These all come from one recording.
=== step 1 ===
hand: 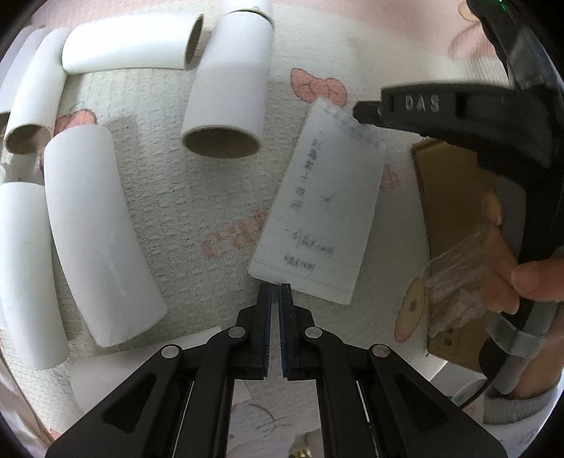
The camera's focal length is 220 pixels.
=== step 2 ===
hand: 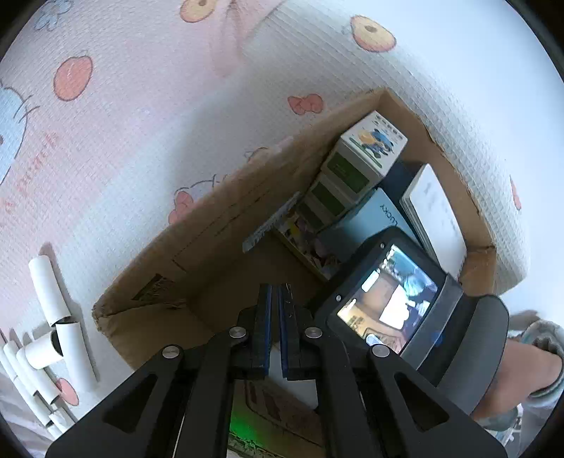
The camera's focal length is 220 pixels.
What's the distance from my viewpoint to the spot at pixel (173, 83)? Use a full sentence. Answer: The range from the camera to the spot at pixel (173, 83) is 10.1 in.
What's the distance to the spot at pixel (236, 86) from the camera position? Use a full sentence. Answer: Relative to the camera, the spot at pixel (236, 86) sits at a depth of 11.4 in.
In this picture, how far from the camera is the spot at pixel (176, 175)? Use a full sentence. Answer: Relative to the camera, the spot at pixel (176, 175) sits at a depth of 13.0 in.
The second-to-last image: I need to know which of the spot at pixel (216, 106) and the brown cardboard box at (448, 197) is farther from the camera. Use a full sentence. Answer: Between the spot at pixel (216, 106) and the brown cardboard box at (448, 197), the object deeper in the scene is the brown cardboard box at (448, 197).
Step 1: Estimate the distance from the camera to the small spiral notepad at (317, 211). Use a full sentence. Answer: The camera sees the small spiral notepad at (317, 211) at a depth of 5.5 in.
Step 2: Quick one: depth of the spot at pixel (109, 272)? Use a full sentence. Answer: Judging by eye, the spot at pixel (109, 272) is 10.5 in from the camera.
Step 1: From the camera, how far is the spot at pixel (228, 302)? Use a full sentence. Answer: From the lens, the spot at pixel (228, 302) is about 4.7 in away.
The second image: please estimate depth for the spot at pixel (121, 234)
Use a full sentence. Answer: Relative to the camera, the spot at pixel (121, 234) sits at a depth of 11.2 in.
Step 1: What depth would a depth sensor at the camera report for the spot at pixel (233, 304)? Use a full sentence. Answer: The distance from the camera to the spot at pixel (233, 304) is 4.7 in.
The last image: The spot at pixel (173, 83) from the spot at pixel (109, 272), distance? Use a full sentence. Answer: Measured in 3D, the distance from the spot at pixel (173, 83) to the spot at pixel (109, 272) is 12.7 in.
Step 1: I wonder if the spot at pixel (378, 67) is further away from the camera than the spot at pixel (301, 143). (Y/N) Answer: Y
